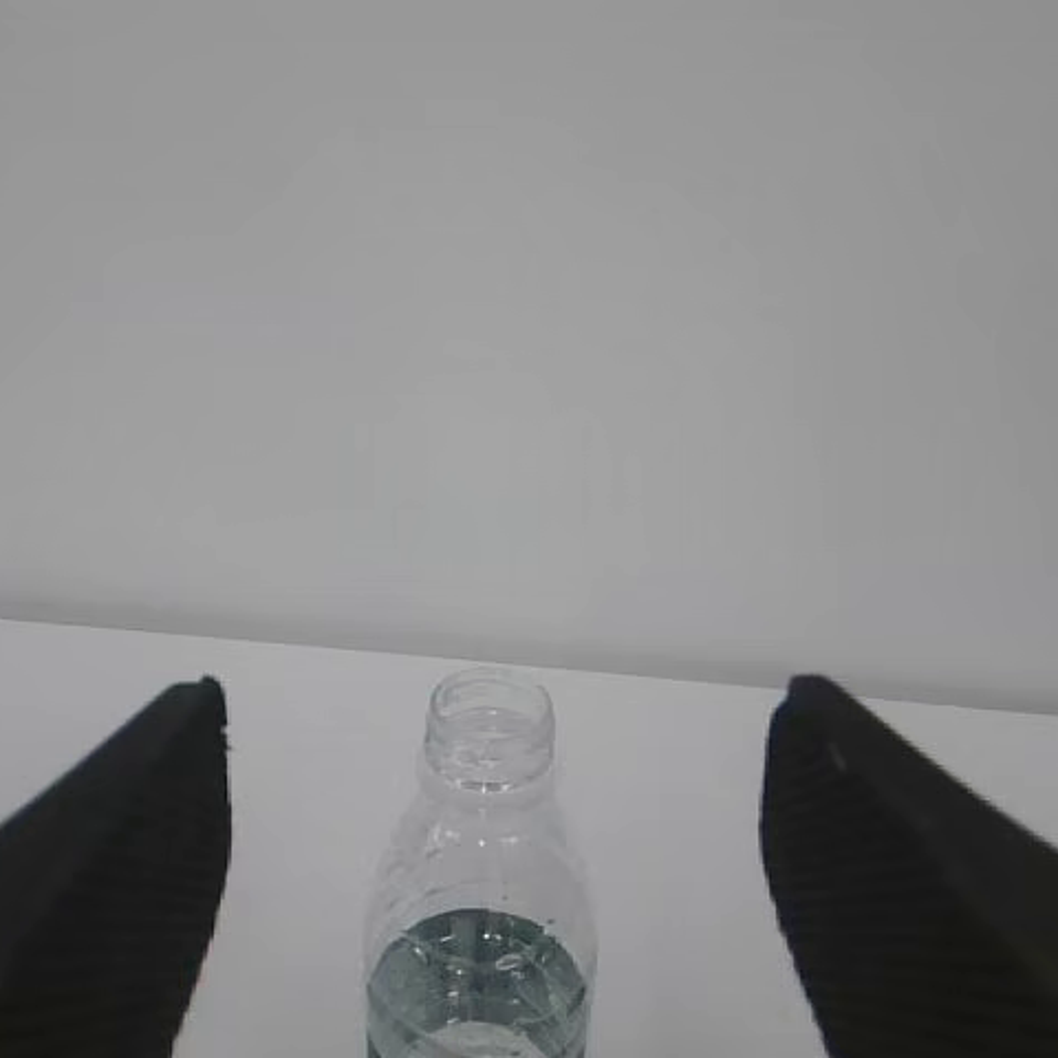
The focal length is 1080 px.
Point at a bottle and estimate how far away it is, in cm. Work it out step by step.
Position in the image: (481, 882)
Edge pixels: (382, 862), (580, 862)
Apparent size = 580 - 382 = 198 px
True size ≈ 4.8 cm
Distance = focal length · true size / apparent size = 1080 · 4.8 / 198 = 26.2 cm
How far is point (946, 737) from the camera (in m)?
0.510
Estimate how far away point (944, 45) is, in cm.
41.8
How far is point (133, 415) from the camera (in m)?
0.535
